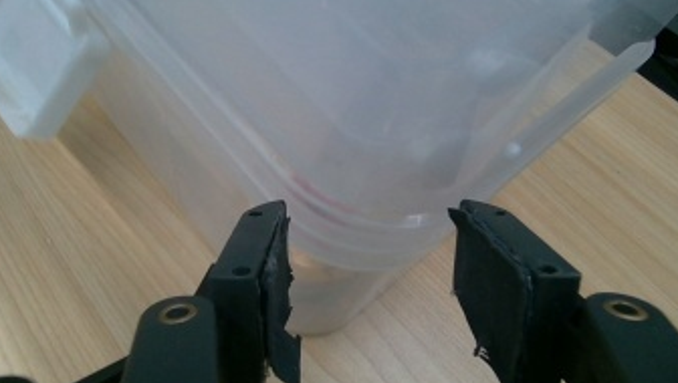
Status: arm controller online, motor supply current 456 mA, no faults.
1. Give the depth of the spot at pixel (662, 49) relative to the camera.
1724 millimetres.
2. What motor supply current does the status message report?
456 mA
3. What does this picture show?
A robot gripper's two black fingers are in front of a translucent plastic container on a wood-grain surface.
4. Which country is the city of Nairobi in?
Kenya
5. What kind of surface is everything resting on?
A light wood-grain surface
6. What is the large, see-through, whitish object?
A plastic storage container
